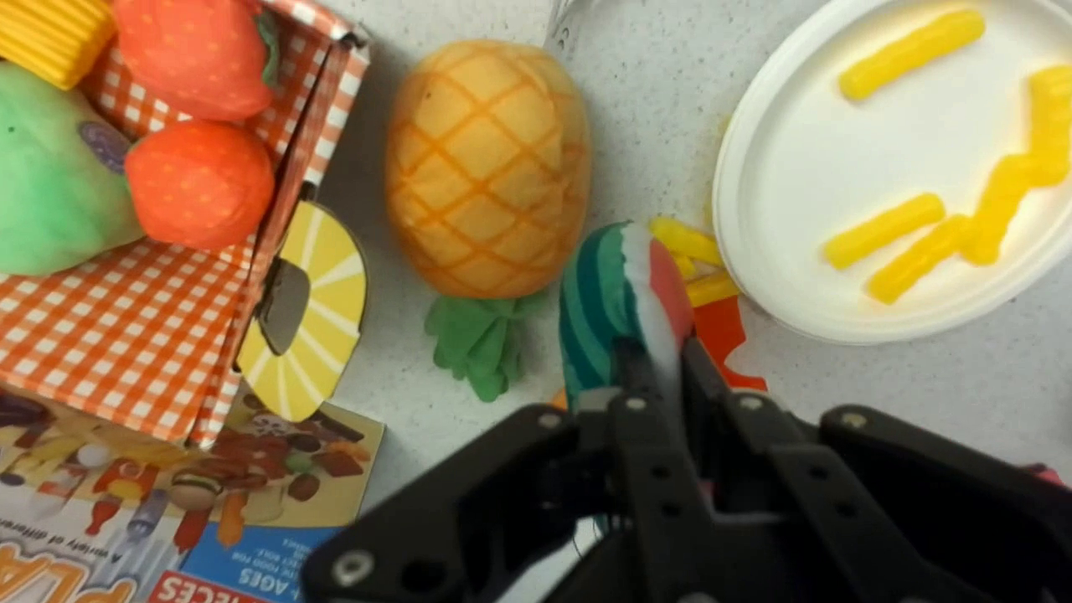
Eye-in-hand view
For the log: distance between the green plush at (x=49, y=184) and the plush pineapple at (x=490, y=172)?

Approx. 0.163 m.

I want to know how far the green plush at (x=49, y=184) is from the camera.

Approx. 0.225 m.

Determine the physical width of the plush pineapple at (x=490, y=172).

Approx. 0.074 m.

